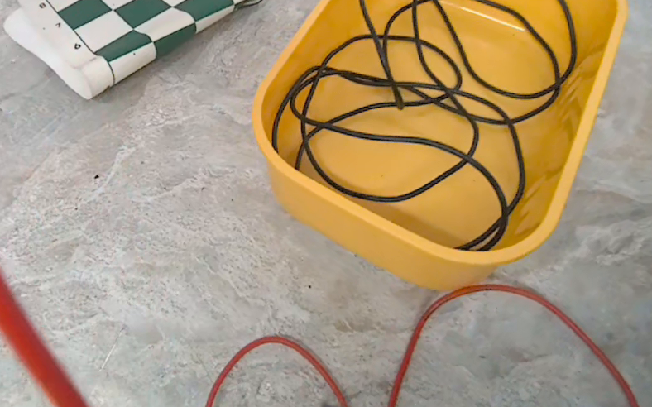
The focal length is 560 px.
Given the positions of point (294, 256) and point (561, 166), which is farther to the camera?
point (294, 256)

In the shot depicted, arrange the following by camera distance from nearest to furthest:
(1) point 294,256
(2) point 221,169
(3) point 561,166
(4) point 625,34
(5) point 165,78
1. (3) point 561,166
2. (1) point 294,256
3. (2) point 221,169
4. (5) point 165,78
5. (4) point 625,34

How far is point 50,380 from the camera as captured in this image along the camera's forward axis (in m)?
0.07

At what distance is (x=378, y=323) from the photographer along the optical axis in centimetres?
33.5

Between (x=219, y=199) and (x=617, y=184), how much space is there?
0.807 feet

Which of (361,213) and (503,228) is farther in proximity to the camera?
(503,228)

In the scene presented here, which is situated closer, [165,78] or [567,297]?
[567,297]

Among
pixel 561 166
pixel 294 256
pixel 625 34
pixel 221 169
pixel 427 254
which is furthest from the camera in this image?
pixel 625 34

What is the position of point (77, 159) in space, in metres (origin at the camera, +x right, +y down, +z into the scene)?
(-0.174, -0.027, 0.362)

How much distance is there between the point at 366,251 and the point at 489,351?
0.08 meters

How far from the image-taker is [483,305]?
0.35 m

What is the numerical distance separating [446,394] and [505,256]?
8.0cm

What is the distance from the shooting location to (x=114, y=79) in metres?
0.37

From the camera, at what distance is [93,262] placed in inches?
12.96

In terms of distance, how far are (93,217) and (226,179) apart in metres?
0.09

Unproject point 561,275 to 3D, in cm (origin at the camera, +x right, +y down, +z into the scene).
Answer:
(12.6, 3.5, 36.2)

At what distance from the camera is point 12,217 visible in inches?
13.24

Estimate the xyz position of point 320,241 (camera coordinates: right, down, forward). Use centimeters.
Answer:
(-0.7, 2.1, 35.4)

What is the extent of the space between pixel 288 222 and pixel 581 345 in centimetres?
16.4

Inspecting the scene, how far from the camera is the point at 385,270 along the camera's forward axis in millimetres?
350

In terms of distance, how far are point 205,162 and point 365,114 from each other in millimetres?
114

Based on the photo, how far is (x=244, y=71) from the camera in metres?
0.41

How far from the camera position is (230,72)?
0.41 metres
